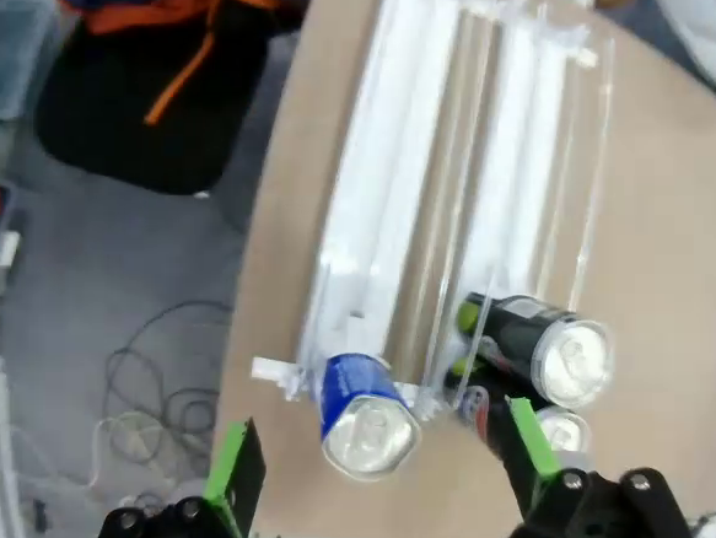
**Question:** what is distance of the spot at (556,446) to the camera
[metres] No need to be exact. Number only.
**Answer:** 0.24

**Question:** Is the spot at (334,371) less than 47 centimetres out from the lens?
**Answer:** Yep

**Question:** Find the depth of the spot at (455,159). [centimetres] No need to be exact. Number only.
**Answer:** 37

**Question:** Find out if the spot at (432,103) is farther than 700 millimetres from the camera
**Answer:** Nope

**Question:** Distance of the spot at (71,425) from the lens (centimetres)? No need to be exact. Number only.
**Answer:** 119

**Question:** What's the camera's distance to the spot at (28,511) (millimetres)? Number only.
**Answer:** 1162

